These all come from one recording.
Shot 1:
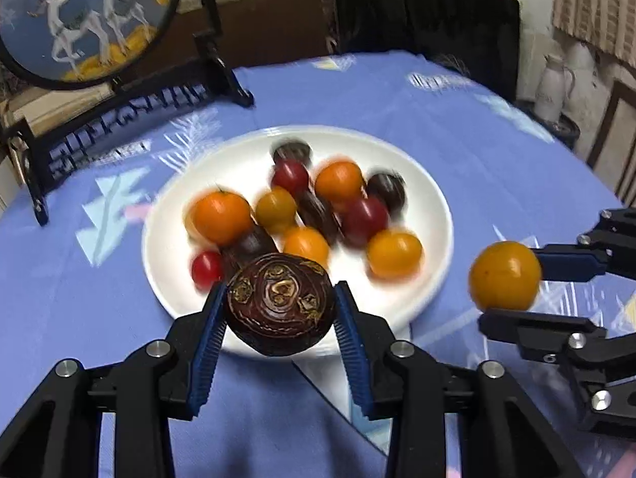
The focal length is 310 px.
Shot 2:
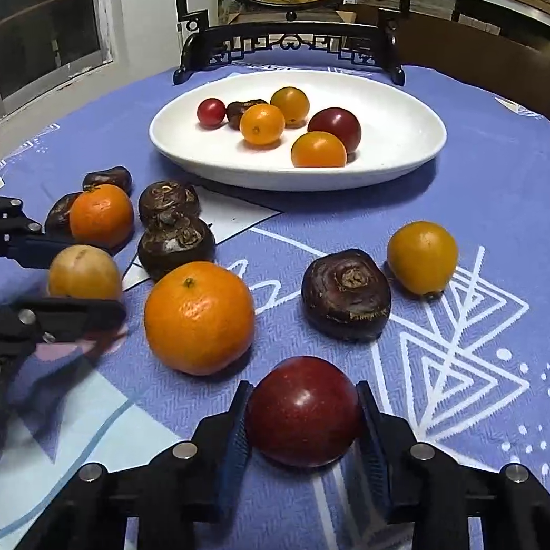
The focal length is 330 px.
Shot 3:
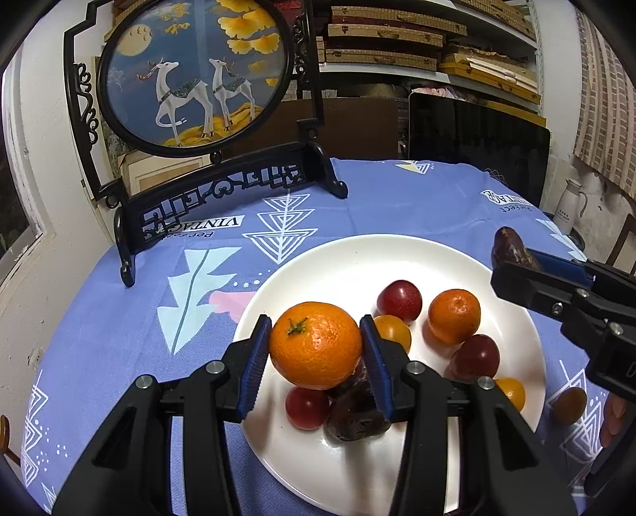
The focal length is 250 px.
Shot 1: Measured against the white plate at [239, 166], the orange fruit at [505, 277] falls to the right in the image.
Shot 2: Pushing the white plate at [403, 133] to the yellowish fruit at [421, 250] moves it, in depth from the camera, closer
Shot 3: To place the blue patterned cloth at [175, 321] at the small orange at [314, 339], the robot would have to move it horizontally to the right in the image.
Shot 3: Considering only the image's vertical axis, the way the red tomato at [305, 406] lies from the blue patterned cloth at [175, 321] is down.
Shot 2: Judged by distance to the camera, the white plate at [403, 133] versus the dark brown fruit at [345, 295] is farther.
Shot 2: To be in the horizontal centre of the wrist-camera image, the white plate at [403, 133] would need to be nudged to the left.
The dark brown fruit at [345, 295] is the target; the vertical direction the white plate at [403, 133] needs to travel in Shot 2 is down.
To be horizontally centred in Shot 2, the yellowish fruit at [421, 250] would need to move left.
